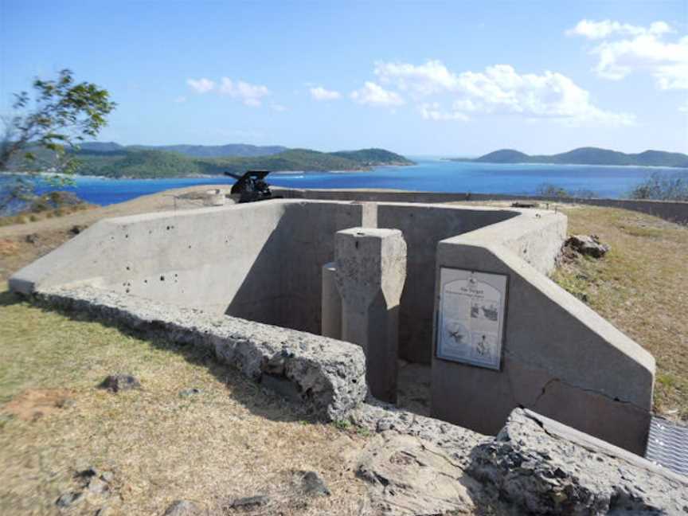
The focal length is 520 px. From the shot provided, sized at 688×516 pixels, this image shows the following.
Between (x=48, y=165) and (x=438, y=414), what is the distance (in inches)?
229

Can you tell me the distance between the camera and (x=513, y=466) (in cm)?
394

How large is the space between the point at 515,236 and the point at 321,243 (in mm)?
4734

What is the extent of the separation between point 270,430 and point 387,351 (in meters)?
4.37

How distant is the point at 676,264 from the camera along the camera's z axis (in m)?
12.5

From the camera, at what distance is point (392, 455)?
4.26 m

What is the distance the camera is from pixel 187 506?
346cm

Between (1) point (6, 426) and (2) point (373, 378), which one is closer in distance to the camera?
(1) point (6, 426)

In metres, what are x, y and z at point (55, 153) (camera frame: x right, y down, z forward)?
(-2.75, -1.00, 4.98)

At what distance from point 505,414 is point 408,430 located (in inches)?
109

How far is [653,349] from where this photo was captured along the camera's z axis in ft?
27.2

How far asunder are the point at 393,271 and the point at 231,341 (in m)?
3.50

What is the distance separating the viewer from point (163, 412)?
184 inches

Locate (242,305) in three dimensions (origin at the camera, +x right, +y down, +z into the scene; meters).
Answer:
(-2.15, 1.00, 11.06)

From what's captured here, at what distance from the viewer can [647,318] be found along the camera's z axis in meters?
9.30

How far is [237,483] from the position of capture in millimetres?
3797

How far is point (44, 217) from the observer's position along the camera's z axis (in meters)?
21.1

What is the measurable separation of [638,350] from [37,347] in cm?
699

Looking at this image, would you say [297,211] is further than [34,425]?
Yes

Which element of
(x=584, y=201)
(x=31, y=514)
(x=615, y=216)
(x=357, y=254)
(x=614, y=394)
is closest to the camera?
(x=31, y=514)

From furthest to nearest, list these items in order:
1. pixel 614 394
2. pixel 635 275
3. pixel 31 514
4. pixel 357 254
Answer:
pixel 635 275, pixel 357 254, pixel 614 394, pixel 31 514

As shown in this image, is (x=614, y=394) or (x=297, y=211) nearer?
(x=614, y=394)

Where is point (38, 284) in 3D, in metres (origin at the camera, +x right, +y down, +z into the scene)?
(-4.37, 0.38, 7.47)
